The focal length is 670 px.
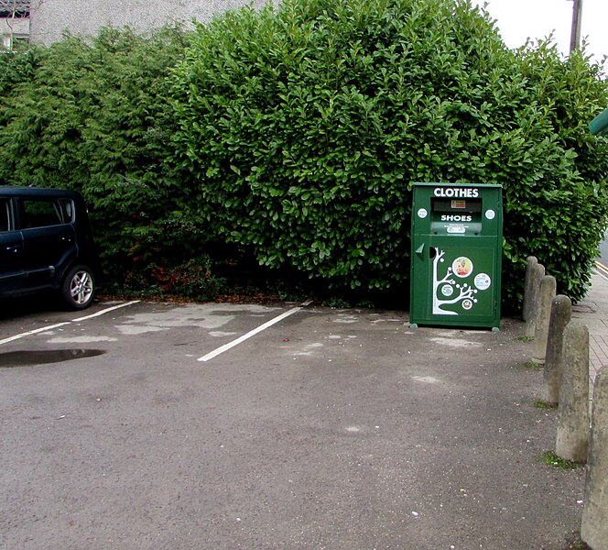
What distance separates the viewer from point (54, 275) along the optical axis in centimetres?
940

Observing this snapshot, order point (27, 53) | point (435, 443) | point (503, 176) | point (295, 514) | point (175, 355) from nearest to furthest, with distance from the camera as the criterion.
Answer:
point (295, 514) → point (435, 443) → point (175, 355) → point (503, 176) → point (27, 53)

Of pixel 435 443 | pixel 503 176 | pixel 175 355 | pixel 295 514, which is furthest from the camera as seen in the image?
pixel 503 176

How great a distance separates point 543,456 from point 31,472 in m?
3.31

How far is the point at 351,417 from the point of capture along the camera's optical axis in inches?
206

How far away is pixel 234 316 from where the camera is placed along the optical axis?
9586 mm

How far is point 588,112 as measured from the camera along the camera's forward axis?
358 inches

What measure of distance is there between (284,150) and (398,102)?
65.3 inches

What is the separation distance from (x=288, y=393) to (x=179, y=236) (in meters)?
5.45

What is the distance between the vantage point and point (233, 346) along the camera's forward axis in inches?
304

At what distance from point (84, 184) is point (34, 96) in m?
2.05

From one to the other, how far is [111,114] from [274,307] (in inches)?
156

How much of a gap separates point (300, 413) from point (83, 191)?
6851 mm

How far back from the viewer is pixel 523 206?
8.75 metres

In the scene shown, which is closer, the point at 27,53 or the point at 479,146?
the point at 479,146

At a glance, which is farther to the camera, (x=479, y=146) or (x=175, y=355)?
(x=479, y=146)

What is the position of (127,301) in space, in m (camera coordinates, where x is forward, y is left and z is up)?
(10.91, 2.88, -0.43)

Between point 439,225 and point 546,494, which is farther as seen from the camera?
point 439,225

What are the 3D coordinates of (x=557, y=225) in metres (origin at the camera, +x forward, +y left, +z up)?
(8.92, -3.38, 0.67)

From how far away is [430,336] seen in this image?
320 inches

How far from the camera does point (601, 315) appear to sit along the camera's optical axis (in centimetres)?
984

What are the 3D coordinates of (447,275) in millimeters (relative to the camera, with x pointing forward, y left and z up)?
(8406, -1803, -6)

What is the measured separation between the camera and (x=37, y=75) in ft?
38.9
